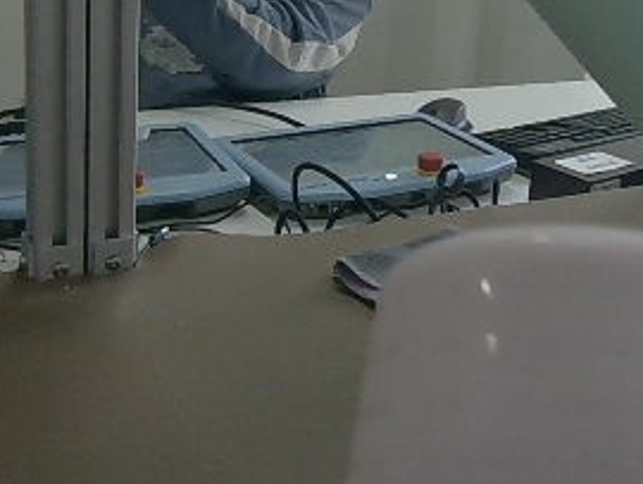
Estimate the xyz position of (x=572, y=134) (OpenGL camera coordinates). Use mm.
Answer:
(318, 134, -1378)

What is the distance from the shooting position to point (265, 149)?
1.262 meters

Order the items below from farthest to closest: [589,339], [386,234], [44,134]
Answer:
[386,234] → [44,134] → [589,339]

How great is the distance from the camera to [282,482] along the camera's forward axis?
1.789ft

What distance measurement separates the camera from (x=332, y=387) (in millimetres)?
629

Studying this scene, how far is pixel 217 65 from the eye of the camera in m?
1.446

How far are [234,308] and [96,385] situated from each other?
116 millimetres

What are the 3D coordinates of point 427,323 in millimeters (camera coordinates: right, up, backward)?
(11, -8, -115)

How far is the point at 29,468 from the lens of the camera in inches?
21.71

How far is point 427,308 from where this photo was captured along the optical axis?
0.379 feet

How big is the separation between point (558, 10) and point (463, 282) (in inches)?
10.33

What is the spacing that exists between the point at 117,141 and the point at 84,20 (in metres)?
0.080

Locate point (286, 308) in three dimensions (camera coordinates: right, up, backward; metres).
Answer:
(-0.021, -0.041, -0.716)

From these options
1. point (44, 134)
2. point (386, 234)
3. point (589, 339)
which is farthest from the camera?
point (386, 234)

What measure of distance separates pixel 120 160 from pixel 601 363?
2.109 feet

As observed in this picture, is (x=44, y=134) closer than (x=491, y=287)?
No

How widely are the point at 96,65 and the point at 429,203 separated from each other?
0.553 meters

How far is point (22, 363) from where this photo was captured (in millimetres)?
643

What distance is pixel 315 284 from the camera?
752 millimetres

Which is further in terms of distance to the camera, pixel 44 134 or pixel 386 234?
pixel 386 234

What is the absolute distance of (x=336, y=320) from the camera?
2.312 feet

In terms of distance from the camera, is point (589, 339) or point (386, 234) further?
point (386, 234)

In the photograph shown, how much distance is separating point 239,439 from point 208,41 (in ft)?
2.997
